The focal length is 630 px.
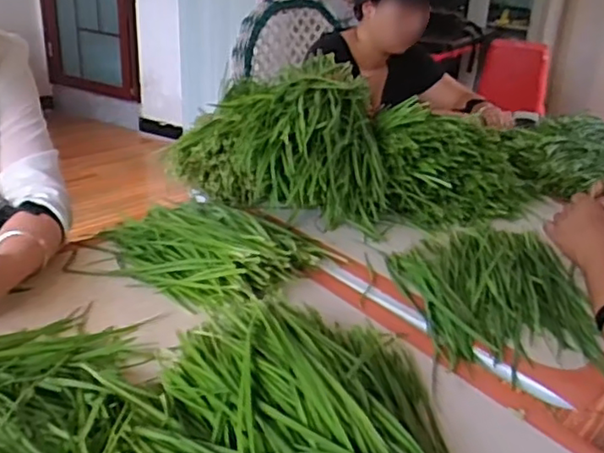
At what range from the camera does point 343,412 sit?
53.4 cm

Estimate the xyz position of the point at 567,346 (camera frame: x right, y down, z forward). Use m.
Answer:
(0.322, 0.146, 0.763)

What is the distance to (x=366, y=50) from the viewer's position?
1.614m

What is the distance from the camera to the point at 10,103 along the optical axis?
95.3 cm

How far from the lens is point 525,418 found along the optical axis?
62.8 cm

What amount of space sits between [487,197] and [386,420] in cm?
61.4

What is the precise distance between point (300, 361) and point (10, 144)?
2.074 feet

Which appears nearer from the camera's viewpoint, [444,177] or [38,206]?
[38,206]

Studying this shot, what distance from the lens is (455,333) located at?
74.6cm

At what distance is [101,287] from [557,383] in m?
0.568

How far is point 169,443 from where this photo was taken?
1.843 ft

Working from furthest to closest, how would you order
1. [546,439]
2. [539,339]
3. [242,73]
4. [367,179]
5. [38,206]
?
[242,73] > [367,179] > [38,206] > [539,339] > [546,439]

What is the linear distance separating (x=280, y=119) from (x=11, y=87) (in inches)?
16.14

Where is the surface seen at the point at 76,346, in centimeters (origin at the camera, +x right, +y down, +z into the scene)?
(-25.2, 13.4, 70.3)

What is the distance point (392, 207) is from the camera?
3.455 feet

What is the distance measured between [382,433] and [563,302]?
0.438 metres

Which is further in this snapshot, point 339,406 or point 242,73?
point 242,73

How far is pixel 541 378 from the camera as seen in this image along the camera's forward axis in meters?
0.705

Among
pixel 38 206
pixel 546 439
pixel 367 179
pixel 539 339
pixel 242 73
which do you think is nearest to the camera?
pixel 546 439

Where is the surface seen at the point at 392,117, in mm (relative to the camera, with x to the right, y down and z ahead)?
(153, -185, 1065)

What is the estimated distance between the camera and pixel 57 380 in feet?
2.039

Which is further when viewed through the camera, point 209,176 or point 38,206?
point 209,176

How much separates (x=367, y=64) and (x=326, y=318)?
1026 millimetres
